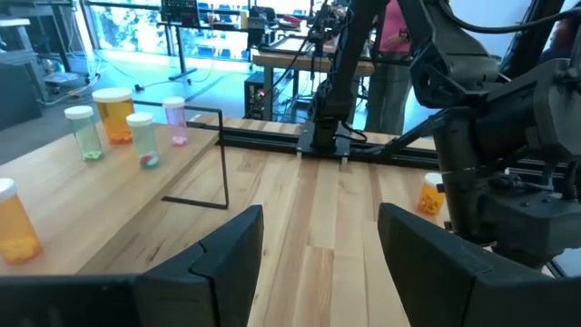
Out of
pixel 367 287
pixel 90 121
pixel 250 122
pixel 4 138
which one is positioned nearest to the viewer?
pixel 90 121

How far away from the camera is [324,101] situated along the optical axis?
2.056 ft

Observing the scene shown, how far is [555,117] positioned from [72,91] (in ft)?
14.832

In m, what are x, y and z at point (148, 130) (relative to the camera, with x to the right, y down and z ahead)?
(-0.161, -0.040, 0.326)

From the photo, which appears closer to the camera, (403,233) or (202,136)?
(403,233)

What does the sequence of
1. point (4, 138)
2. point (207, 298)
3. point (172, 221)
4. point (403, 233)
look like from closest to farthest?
point (207, 298) < point (403, 233) < point (172, 221) < point (4, 138)

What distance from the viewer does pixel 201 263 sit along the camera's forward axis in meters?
0.063

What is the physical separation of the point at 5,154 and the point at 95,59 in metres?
2.352

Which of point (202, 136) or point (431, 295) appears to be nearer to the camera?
point (431, 295)

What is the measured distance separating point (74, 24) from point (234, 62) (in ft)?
6.879

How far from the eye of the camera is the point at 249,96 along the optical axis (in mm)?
2742

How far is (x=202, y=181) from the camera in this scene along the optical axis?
0.594 metres

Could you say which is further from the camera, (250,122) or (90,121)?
(250,122)

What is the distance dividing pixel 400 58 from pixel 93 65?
4.127m

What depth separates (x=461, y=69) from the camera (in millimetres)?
286

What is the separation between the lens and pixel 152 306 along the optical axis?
0.129 feet

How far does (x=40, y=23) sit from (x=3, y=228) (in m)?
4.614

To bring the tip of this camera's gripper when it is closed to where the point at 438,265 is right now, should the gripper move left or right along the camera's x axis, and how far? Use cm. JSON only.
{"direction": "right", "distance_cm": 2.4}

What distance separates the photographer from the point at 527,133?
0.729 ft

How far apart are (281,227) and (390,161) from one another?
0.349 m

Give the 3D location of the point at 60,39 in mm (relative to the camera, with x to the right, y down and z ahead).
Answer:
(-2947, -1605, 3677)

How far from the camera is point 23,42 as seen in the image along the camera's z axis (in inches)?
120.90

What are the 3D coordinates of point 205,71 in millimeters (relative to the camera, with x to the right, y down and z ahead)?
(-1349, -1464, 4513)

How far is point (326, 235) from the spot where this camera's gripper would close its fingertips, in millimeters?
382

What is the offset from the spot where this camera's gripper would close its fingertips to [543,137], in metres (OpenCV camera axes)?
(0.172, -0.040, 0.102)

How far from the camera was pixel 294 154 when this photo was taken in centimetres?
71.7

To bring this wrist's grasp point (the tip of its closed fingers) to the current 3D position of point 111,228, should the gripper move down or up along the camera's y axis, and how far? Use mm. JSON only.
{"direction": "down", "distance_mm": 35}
